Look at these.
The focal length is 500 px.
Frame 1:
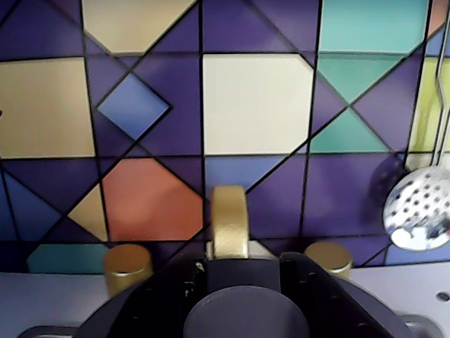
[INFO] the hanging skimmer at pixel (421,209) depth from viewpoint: 28.2 cm
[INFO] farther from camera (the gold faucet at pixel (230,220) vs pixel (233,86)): pixel (233,86)
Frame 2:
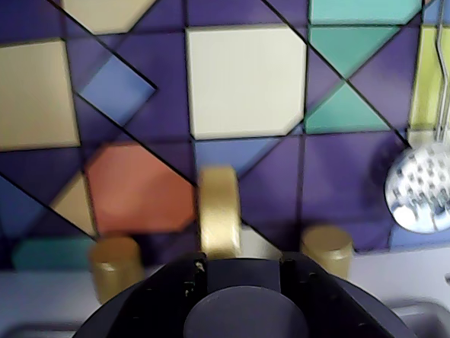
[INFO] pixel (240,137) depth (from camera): 26.2 cm
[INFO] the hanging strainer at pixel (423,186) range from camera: 26.6 cm
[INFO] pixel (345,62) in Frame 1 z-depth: 25.3 cm
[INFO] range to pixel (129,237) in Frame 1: 30.3 cm
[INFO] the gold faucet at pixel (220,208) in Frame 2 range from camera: 20.3 cm
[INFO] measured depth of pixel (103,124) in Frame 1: 26.7 cm
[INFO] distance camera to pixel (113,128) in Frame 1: 26.8 cm
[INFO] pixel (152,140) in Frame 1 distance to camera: 27.1 cm
